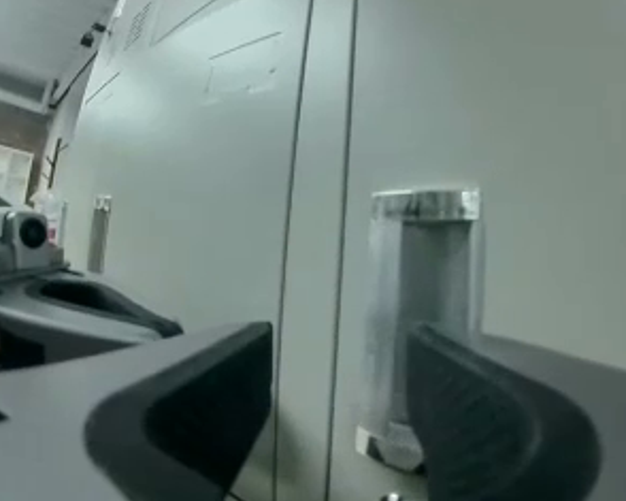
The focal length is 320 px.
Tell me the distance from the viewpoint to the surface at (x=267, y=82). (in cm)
16.1 centimetres

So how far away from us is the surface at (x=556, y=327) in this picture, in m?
0.081 metres

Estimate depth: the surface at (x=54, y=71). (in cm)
303.6 centimetres

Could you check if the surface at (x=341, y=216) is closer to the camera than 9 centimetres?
no

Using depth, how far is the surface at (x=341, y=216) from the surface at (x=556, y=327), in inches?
3.3 inches

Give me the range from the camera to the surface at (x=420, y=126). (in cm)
10.7 centimetres

